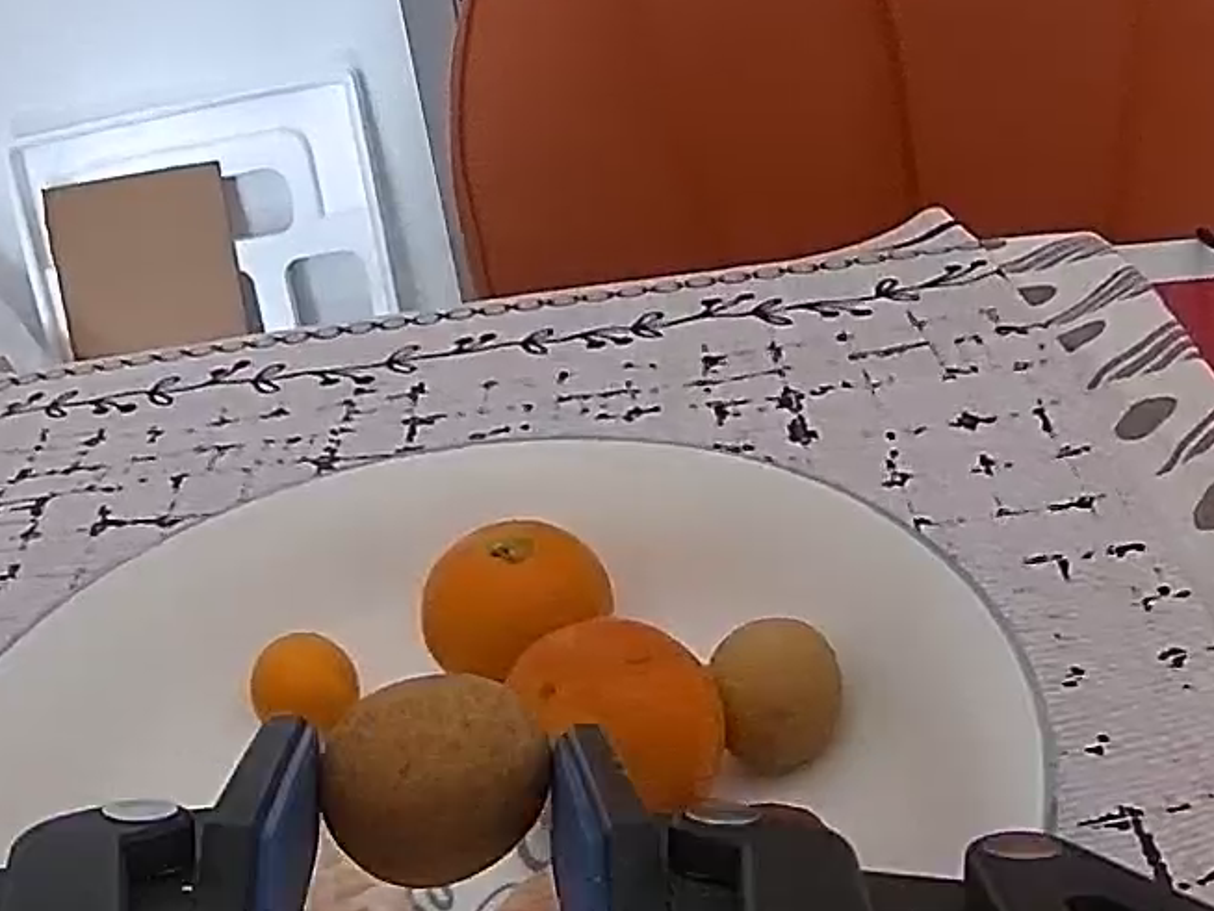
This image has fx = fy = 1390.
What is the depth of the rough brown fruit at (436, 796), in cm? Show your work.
Real size ≈ 2.1 cm
Edges: (436, 674), (436, 887)
Size in the image = 887 - 674 = 213 px
Depth = focal length * real size / size in the image = 1390 * 2.1 / 213 = 13.7 cm
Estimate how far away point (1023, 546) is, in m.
0.30
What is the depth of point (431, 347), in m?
0.46
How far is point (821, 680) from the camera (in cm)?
24.1
